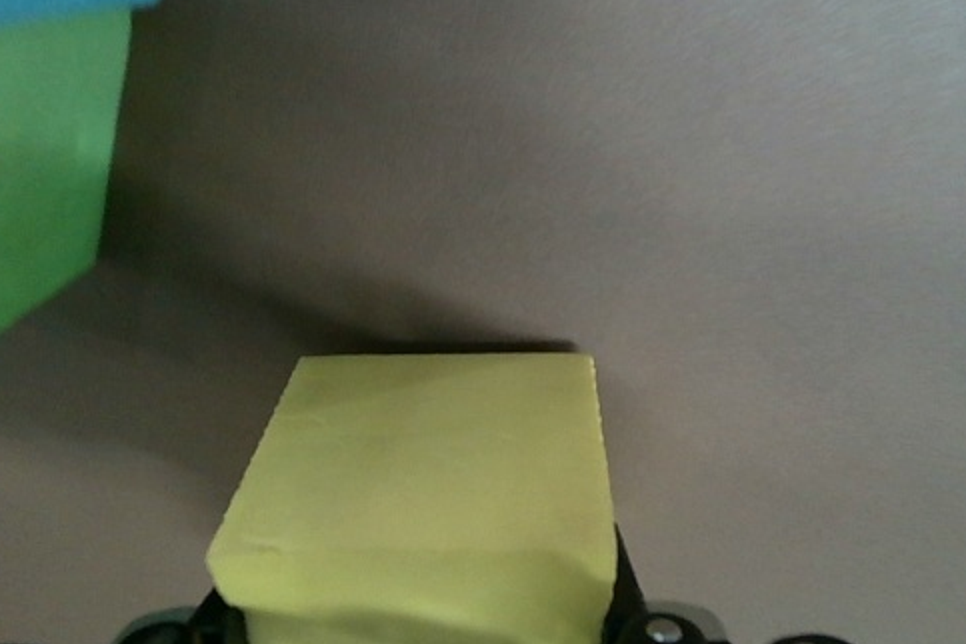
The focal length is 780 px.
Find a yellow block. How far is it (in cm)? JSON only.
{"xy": [415, 553], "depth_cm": 11.5}
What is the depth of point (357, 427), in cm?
14.5
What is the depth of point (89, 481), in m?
0.20
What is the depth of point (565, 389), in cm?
15.5
